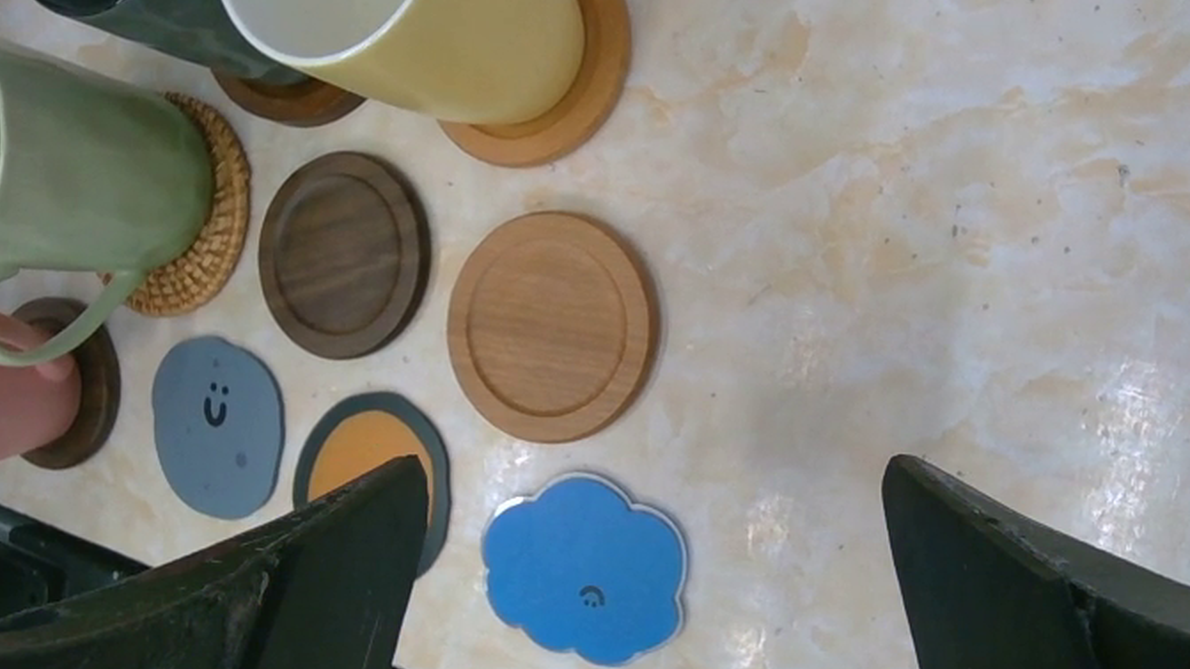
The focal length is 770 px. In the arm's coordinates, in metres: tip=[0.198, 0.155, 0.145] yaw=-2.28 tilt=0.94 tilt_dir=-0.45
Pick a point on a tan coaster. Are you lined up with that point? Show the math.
Tan coaster: pixel (550, 300)
Going straight down, the gripper lands at: (786, 432)
Error right in the picture: about -0.091 m
Error up in the picture: about 0.050 m
Picture right, in the arm's axes = (cos(yaw), sin(yaw)) = (cos(-2.28), sin(-2.28)) = (-0.651, -0.759)
Picture up, in the arm's axes = (-sin(yaw), cos(yaw)) = (0.759, -0.651)
Move = error right * picture right + error up * picture up = -0.091 * (-0.651, -0.759) + 0.050 * (0.759, -0.651) = (0.097, 0.037) m
New position = tip + move = (0.198, 0.155) + (0.097, 0.037) = (0.295, 0.192) m
Length of the move = sqrt(0.097^2 + 0.037^2) = 0.104 m
Lined up (within 0.02 m)? 0.104 >= 0.02, so no
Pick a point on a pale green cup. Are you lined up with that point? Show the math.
Pale green cup: pixel (64, 158)
Going straight down, the gripper lands at: (786, 432)
Error right in the picture: about -0.259 m
Error up in the picture: about 0.101 m
Picture right, in the arm's axes = (cos(yaw), sin(yaw)) = (cos(-2.28), sin(-2.28)) = (-0.651, -0.759)
Picture up, in the arm's axes = (-sin(yaw), cos(yaw)) = (0.759, -0.651)
Move = error right * picture right + error up * picture up = -0.259 * (-0.651, -0.759) + 0.101 * (0.759, -0.651) = (0.245, 0.131) m
New position = tip + move = (0.198, 0.155) + (0.245, 0.131) = (0.443, 0.286) m
Length of the move = sqrt(0.245^2 + 0.131^2) = 0.278 m
Lined up (within 0.02 m)? 0.278 >= 0.02, so no
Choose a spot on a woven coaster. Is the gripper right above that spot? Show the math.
Woven coaster: pixel (185, 283)
Going straight down, the gripper lands at: (786, 432)
Error right in the picture: about -0.287 m
Error up in the picture: about 0.064 m
Picture right, in the arm's axes = (cos(yaw), sin(yaw)) = (cos(-2.28), sin(-2.28)) = (-0.651, -0.759)
Picture up, in the arm's axes = (-sin(yaw), cos(yaw)) = (0.759, -0.651)
Move = error right * picture right + error up * picture up = -0.287 * (-0.651, -0.759) + 0.064 * (0.759, -0.651) = (0.235, 0.176) m
New position = tip + move = (0.198, 0.155) + (0.235, 0.176) = (0.433, 0.331) m
Length of the move = sqrt(0.235^2 + 0.176^2) = 0.294 m
Lined up (within 0.02 m)? 0.294 >= 0.02, so no
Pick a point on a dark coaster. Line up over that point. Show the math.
Dark coaster: pixel (343, 268)
Going straight down, the gripper lands at: (786, 432)
Error right in the picture: about -0.192 m
Error up in the picture: about 0.066 m
Picture right, in the arm's axes = (cos(yaw), sin(yaw)) = (cos(-2.28), sin(-2.28)) = (-0.651, -0.759)
Picture up, in the arm's axes = (-sin(yaw), cos(yaw)) = (0.759, -0.651)
Move = error right * picture right + error up * picture up = -0.192 * (-0.651, -0.759) + 0.066 * (0.759, -0.651) = (0.175, 0.103) m
New position = tip + move = (0.198, 0.155) + (0.175, 0.103) = (0.373, 0.258) m
Length of the move = sqrt(0.175^2 + 0.103^2) = 0.203 m
Lined up before the move (within 0.02 m)? 0.203 >= 0.02, so no
